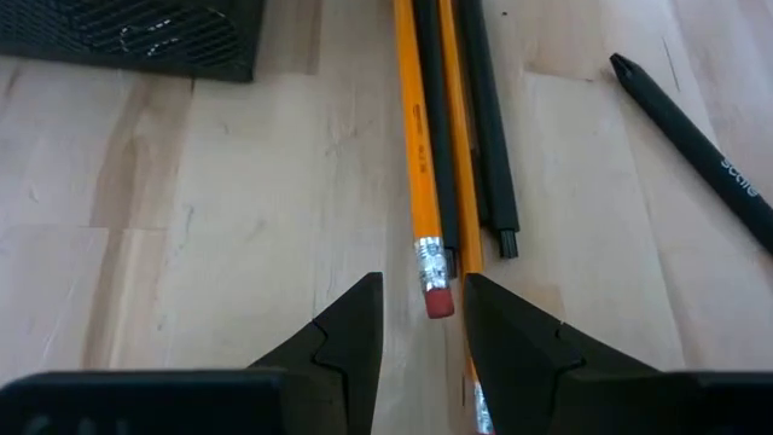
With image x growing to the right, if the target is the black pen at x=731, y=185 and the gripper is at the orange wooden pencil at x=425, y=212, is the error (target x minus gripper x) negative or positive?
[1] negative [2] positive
2

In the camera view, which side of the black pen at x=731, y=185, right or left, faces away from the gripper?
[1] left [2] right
2

